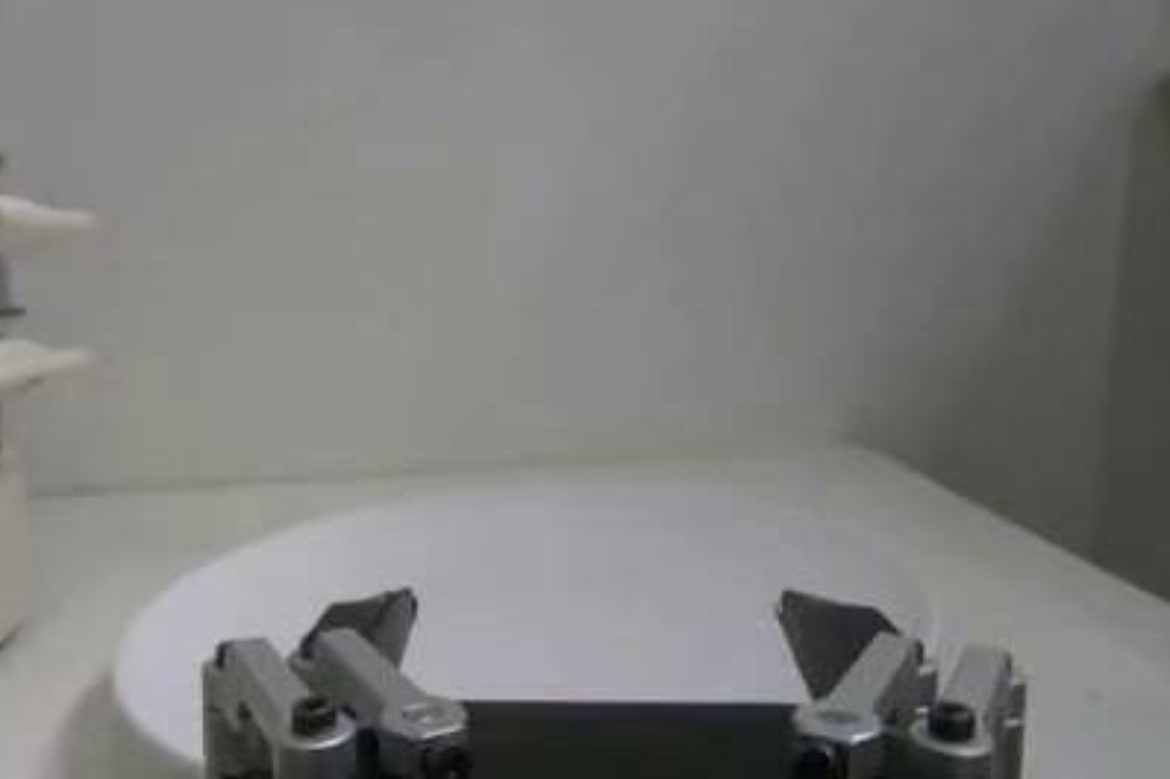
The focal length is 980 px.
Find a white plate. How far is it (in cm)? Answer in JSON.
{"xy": [598, 586], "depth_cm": 45.3}
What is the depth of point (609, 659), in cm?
37.4
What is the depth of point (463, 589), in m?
0.456
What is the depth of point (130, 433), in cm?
72.6
